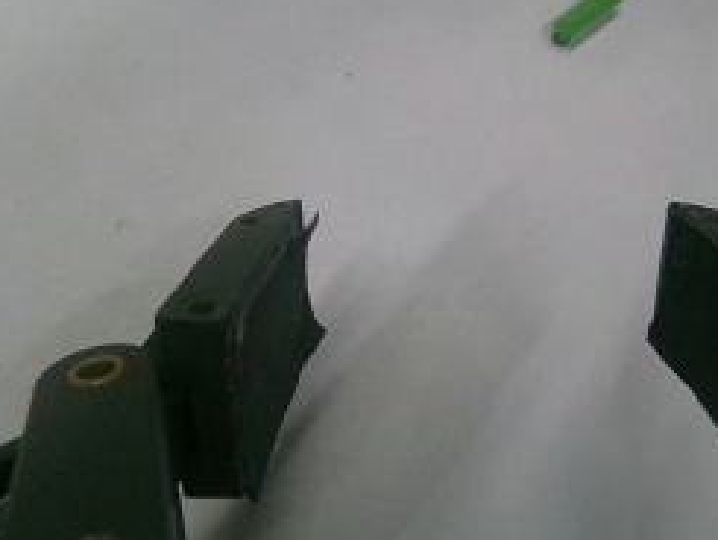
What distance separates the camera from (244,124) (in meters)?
0.14

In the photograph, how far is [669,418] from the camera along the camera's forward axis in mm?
124

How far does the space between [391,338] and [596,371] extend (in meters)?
0.04

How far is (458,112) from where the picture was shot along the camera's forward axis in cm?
14.6

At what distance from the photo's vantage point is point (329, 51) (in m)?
0.15

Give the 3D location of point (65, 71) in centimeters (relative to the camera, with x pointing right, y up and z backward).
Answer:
(-6.2, 4.2, -13.9)

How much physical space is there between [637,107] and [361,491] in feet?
0.37

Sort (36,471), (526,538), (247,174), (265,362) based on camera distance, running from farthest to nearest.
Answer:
1. (247,174)
2. (526,538)
3. (265,362)
4. (36,471)

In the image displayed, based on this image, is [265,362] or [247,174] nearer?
[265,362]

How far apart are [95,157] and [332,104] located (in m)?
0.05

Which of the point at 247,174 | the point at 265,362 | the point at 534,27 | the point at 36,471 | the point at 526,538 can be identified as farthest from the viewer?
the point at 534,27

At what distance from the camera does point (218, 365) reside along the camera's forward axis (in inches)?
2.62

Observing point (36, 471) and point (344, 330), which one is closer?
point (36, 471)

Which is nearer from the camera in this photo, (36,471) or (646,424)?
(36,471)

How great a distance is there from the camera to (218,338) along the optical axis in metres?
0.07

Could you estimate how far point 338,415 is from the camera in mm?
118

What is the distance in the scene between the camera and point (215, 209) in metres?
0.13

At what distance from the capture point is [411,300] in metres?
0.13

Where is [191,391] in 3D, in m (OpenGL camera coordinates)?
(-0.017, -0.013, -0.069)

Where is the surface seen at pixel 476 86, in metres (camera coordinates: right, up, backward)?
(0.028, 0.044, -0.149)

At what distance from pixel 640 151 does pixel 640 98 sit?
16 mm

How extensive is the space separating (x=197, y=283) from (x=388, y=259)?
6.2cm

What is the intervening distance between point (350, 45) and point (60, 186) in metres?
0.07
